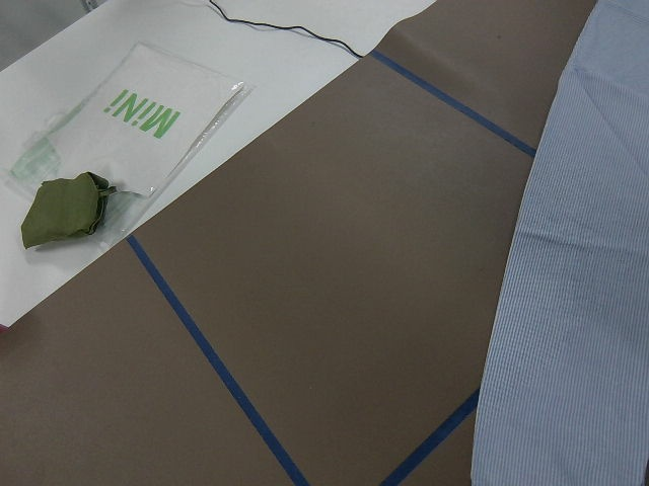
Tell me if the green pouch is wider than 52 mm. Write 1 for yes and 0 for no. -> 1
